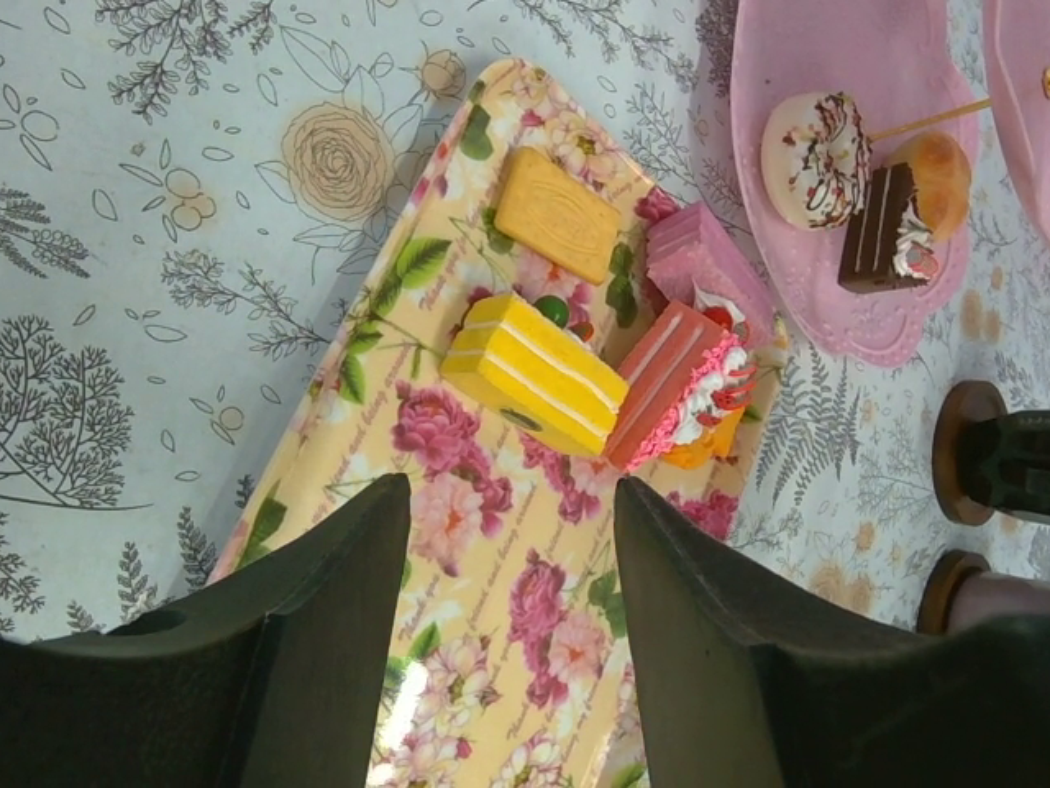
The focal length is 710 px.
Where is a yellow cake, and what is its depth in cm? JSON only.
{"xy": [517, 361], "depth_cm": 24.4}
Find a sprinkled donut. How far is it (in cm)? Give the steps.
Location: (817, 151)
Edges: (813, 93), (819, 226)
Apparent size = sqrt((819 - 813)**2 + (226 - 93)**2) = 133 px
Physical size ~ 6.3 cm
Distance = focal length * physical size / apparent size = 710 * 6.3 / 133 = 33.6 cm
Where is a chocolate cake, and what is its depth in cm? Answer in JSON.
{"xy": [885, 263], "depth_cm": 39.2}
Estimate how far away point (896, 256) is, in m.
0.389
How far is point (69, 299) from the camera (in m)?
0.193
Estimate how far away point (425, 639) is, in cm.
25.8
